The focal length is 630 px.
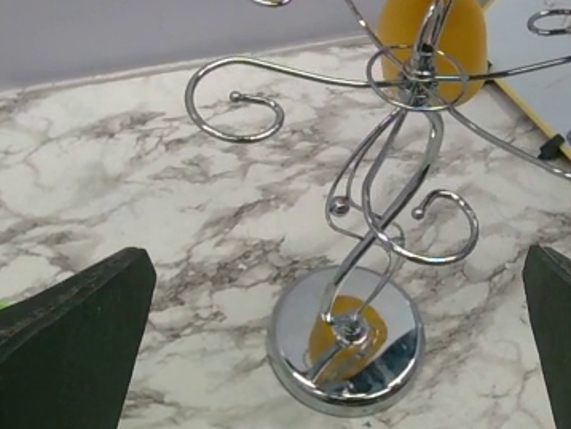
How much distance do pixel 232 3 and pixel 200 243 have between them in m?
0.320

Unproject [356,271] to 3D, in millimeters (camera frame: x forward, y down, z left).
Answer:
(615, 56, -71)

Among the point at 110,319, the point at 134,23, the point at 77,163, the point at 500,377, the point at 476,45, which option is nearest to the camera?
the point at 110,319

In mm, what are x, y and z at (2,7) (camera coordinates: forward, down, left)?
(694, -222, 299)

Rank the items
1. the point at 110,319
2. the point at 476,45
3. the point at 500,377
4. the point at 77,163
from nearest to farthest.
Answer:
the point at 110,319, the point at 476,45, the point at 500,377, the point at 77,163

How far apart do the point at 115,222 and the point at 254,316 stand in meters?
0.177

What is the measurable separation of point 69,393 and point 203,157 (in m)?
0.618

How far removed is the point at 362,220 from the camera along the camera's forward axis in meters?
0.678

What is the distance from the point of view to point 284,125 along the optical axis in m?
0.761

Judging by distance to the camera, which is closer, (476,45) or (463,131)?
(476,45)

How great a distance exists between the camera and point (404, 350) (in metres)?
0.567

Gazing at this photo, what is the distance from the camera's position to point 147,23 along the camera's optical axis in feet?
2.511

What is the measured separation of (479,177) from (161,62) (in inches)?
16.77

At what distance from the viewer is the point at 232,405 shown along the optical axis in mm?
553

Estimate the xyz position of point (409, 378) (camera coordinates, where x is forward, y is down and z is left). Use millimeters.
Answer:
(558, 147, -112)

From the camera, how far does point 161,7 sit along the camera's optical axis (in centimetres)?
75.3

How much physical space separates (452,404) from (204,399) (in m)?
0.218

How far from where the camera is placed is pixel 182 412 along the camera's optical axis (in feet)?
1.797

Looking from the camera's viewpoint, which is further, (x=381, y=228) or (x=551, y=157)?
(x=551, y=157)

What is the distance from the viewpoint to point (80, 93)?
30.44 inches

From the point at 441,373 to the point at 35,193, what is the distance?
44.6 centimetres

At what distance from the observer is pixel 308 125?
763 millimetres

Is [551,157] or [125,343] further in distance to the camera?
[551,157]
